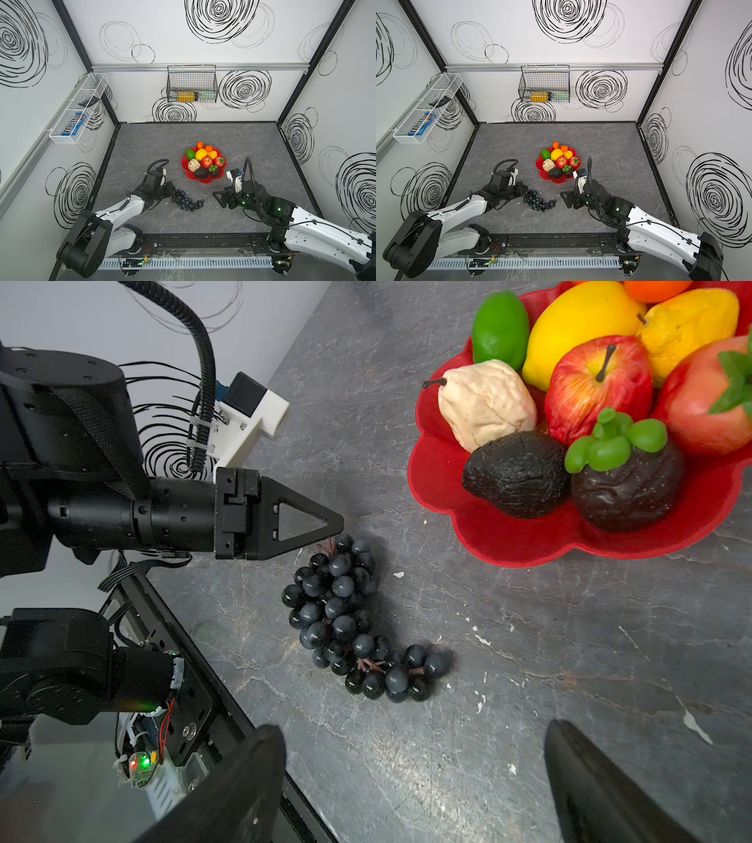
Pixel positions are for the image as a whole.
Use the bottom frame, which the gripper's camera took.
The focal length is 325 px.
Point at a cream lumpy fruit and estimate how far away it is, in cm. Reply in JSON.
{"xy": [487, 404], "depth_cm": 24.5}
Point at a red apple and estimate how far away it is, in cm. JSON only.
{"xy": [599, 385], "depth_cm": 20.3}
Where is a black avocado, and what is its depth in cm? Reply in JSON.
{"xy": [516, 474], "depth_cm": 22.3}
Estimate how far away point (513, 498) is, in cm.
23.1
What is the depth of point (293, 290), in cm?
65.9
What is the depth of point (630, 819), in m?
0.059
